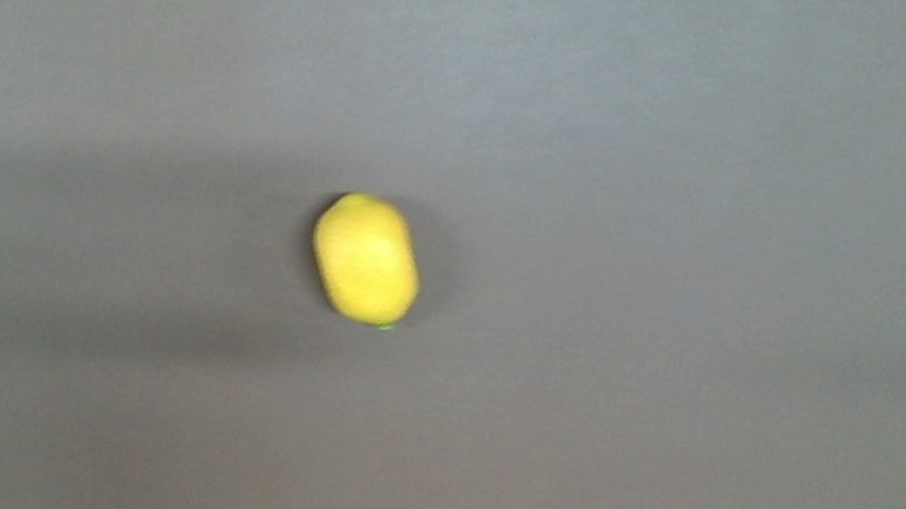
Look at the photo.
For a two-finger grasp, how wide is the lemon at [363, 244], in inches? 2.3 inches
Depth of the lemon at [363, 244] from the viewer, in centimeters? 46.9 centimeters
